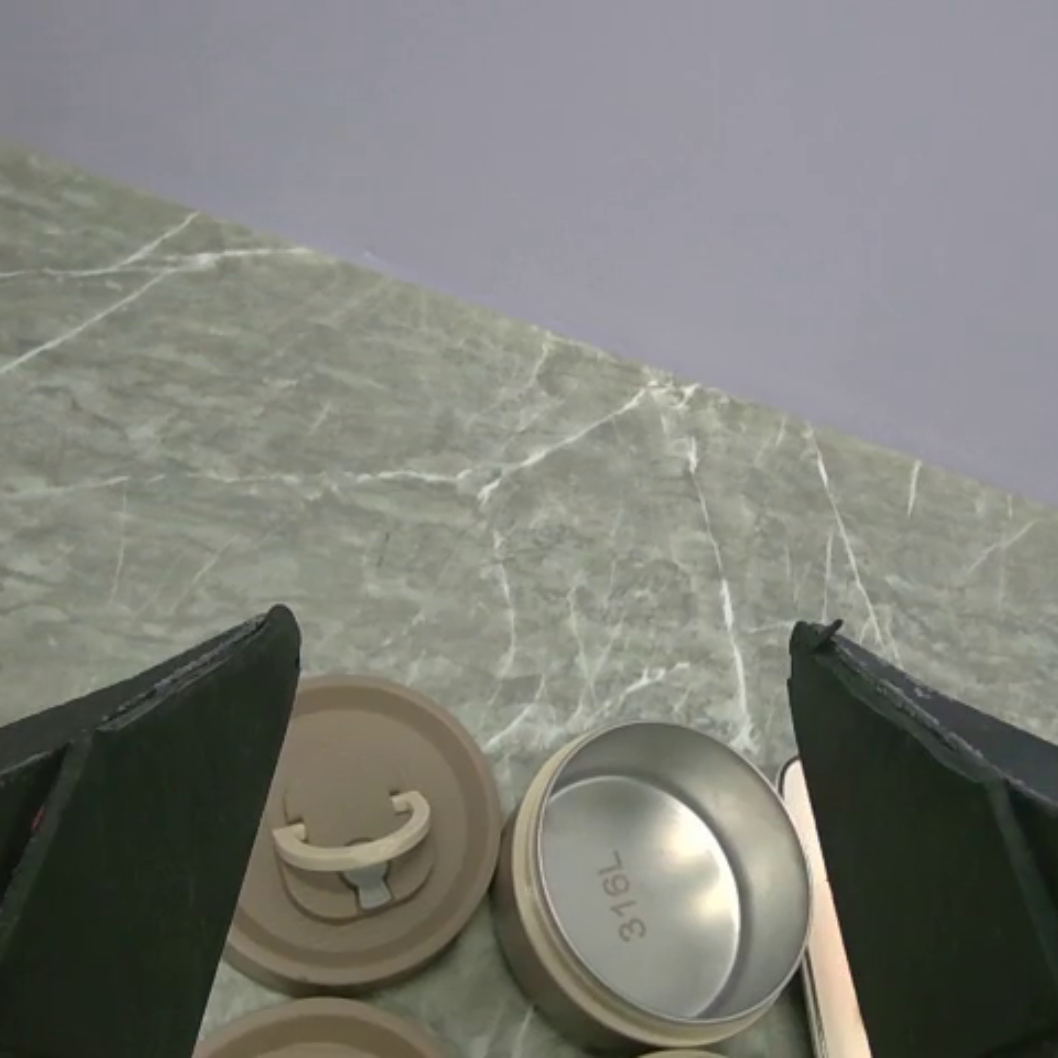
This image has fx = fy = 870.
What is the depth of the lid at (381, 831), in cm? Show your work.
True size ≈ 11.0 cm
Endpoints: (336, 988), (420, 696)
Size in pixels = √((420 - 336)² + (988 - 696)²) = 304 px
Depth = focal length · true size / size in pixels = 870 · 11.0 / 304 = 31.5 cm
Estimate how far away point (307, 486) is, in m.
0.422
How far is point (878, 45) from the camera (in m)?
0.439
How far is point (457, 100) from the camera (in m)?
0.476
